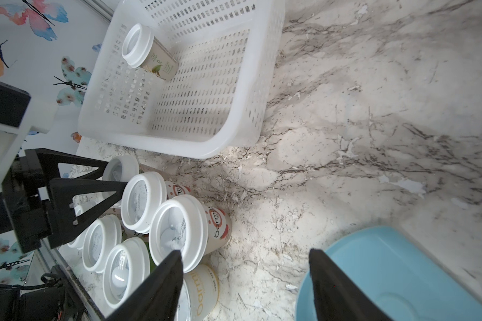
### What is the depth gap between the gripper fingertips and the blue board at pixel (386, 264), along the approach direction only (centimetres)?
Something like 3.6 centimetres.

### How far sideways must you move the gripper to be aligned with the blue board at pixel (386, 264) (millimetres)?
From here, 119 millimetres right.

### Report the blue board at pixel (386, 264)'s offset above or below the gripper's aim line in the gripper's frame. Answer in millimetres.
Move the gripper 52 millimetres down.

